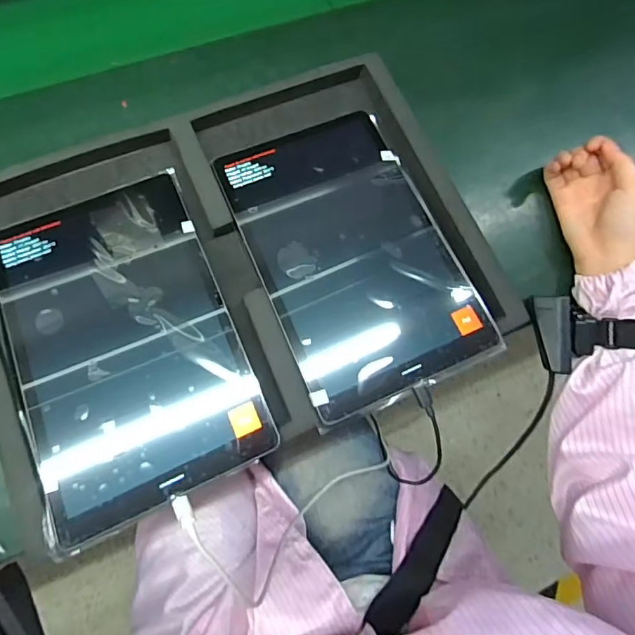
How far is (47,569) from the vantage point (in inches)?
39.25

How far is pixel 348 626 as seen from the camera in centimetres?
47.4

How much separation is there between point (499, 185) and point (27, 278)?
46.6 centimetres

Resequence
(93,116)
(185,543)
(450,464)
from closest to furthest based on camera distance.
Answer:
1. (93,116)
2. (185,543)
3. (450,464)

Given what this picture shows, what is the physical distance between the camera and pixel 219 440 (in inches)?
14.87

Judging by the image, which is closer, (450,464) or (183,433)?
(183,433)

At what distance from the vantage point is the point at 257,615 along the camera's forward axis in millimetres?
470

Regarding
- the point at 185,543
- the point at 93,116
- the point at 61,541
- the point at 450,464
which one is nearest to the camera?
the point at 61,541

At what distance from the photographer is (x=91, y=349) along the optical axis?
38.1 cm

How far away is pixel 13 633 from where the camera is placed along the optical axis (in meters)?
0.373

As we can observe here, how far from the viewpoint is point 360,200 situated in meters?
0.438

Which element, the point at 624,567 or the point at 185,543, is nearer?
the point at 624,567

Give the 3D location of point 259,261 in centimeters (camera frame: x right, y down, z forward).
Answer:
(-5.2, -5.2, 41.4)

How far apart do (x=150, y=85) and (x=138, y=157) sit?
87 millimetres

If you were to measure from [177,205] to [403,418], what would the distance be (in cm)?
90.1

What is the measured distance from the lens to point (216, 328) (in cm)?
39.6

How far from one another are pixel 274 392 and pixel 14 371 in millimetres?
203

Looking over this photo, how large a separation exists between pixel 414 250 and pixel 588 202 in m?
0.191

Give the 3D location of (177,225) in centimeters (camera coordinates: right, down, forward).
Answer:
(-12.6, -8.4, 41.0)

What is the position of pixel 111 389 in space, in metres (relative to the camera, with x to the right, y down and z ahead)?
(-0.162, 0.052, 0.376)

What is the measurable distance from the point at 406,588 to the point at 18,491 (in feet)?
1.123

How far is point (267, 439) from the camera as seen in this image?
0.382m

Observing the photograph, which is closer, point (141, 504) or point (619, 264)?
point (141, 504)
